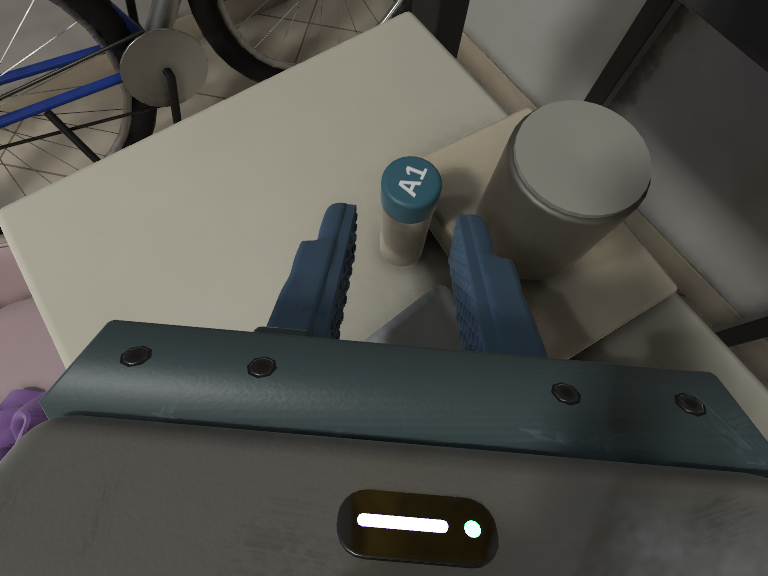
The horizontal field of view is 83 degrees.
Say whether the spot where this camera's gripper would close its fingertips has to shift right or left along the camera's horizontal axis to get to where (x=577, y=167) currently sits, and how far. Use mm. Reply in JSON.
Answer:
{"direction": "right", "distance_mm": 60}

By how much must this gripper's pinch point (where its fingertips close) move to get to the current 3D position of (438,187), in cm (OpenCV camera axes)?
(1.3, -1.8, 0.3)

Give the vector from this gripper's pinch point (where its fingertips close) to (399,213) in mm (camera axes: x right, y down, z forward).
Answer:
(-2, -8, 6)

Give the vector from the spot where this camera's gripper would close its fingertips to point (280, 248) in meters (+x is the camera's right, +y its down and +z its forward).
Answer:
(-0.060, 0.000, 0.060)

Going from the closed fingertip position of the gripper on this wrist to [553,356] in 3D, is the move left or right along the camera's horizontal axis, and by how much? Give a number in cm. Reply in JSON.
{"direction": "right", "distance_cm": 6.5}

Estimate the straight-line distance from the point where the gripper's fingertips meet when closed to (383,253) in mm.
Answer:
55

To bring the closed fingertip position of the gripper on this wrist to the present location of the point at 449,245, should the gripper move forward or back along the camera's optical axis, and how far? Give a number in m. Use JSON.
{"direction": "forward", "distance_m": 0.050}

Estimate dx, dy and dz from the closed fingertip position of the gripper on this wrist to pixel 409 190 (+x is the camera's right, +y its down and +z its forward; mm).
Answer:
(2, -16, 2)

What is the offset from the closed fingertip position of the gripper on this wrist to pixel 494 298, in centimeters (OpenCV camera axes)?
(2.1, 2.3, -4.8)

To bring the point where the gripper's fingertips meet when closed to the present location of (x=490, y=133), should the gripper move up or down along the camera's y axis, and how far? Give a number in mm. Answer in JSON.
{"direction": "up", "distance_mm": 60}

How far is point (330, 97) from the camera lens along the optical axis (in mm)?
255

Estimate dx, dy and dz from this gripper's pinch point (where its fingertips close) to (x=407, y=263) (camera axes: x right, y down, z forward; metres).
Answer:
(0.004, 0.008, 0.054)

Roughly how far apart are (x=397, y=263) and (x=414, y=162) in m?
0.060

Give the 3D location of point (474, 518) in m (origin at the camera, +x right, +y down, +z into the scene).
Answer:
(0.011, 0.028, 0.053)

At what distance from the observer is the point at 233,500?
0.053m

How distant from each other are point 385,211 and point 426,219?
0.017 m

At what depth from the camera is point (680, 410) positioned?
7.1 cm

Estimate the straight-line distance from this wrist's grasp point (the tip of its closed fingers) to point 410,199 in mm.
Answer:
13

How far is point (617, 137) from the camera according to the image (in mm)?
156

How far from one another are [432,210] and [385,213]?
0.79 inches
